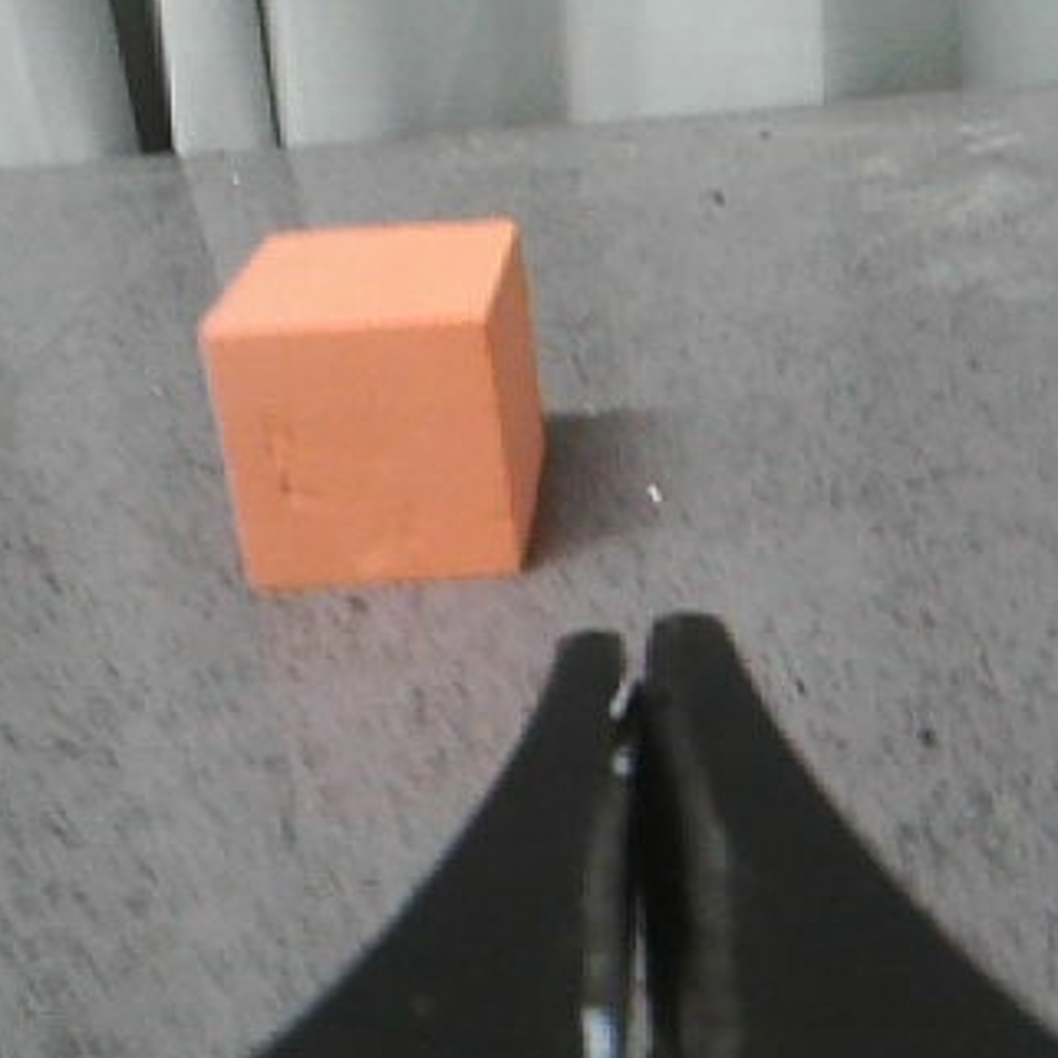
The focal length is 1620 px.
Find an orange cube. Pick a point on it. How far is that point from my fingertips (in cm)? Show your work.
Where the fingertips would meet: pixel (677, 750), depth ≈ 11.7 cm
Orange cube: pixel (370, 351), depth ≈ 33.3 cm
Forward = object depth − fingertip depth = 33.3 − 11.7 = 21.6 cm
Right of the fingertips ≈ -5.7 cm
Down from the fingertips ≈ -2.2 cm
Distance = √(forward² + right² + down²) = √(21.6² + (-5.7)² + (-2.2)²) = 22.4 cm
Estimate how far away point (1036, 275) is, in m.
0.480
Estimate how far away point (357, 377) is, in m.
0.335
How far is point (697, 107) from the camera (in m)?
0.680
